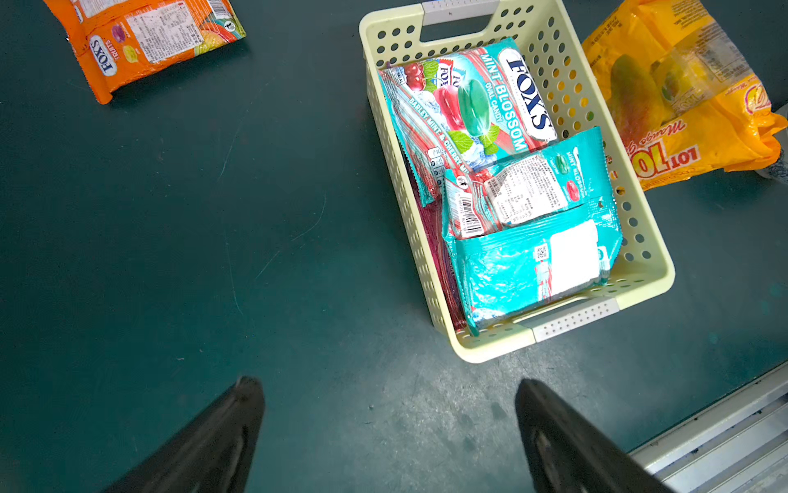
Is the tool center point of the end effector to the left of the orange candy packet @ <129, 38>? No
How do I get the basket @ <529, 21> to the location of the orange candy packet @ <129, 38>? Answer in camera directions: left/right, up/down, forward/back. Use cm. left: 41.7, then down: 2.8, then back: 1.7
